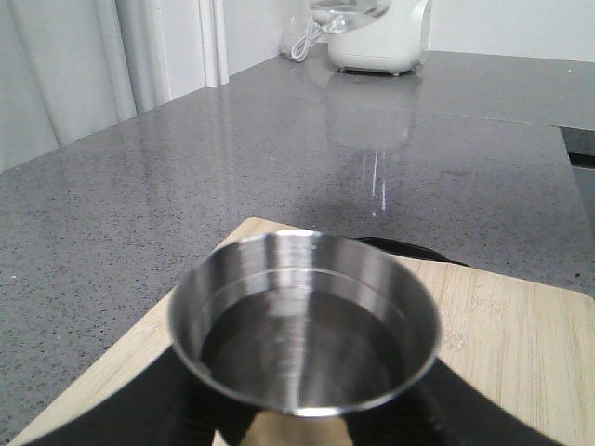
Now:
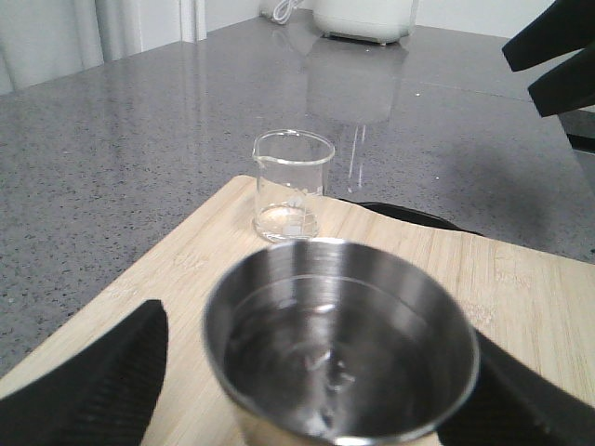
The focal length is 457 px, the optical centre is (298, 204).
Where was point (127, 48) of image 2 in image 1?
[157, 99]
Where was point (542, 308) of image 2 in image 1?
[512, 332]
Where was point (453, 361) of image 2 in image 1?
on the gripper
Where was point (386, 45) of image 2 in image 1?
[399, 75]
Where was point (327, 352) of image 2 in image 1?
moved
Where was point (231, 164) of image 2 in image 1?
[245, 206]
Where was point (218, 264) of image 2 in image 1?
hidden
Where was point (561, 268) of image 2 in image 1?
[536, 294]
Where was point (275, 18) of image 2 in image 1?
[293, 56]
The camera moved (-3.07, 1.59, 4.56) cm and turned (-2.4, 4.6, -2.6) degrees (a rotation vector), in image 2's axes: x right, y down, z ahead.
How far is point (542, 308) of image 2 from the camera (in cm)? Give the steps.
In image 1: (512, 332)
Lens distortion: small
Corrected for the turn = (512, 332) rotated by (2.4, -4.6, 2.6) degrees = (462, 316)
Disparity in x = 462 - 542 = -80 px
Pixels from centre = 462 - 298 = 164 px
Depth = (focal length · move right - pixels from centre · move ahead) / disparity = (457 · (-3.07) - 164 · 4.56) / (-80) = (-1402.99 - 747.84) / (-80) = -2150.83 / (-80) = 26.9 cm
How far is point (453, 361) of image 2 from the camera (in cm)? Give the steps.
In image 1: it moves with the camera, so can't triangulate
Depth ≈ 9.8 cm
